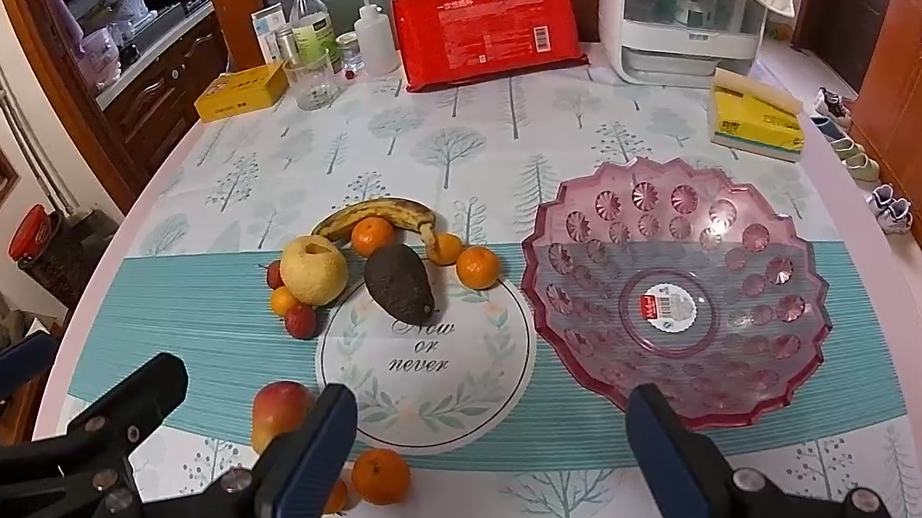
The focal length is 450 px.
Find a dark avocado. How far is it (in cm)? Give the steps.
Position in the image: (394, 271)
Edges: (388, 244), (407, 323)
Size in the image = √((407 - 388)² + (323 - 244)²) = 81 px
True size ≈ 7.3 cm
Depth = focal length × true size / size in the image = 450 × 7.3 / 81 = 40.6 cm
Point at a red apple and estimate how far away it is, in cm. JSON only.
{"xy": [281, 405], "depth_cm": 29.9}
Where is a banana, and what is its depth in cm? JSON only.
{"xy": [402, 212], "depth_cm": 45.4}
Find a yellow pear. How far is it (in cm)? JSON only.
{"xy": [313, 271], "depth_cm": 38.3}
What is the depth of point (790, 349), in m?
0.302
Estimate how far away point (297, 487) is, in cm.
8.0
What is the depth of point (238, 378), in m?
0.380
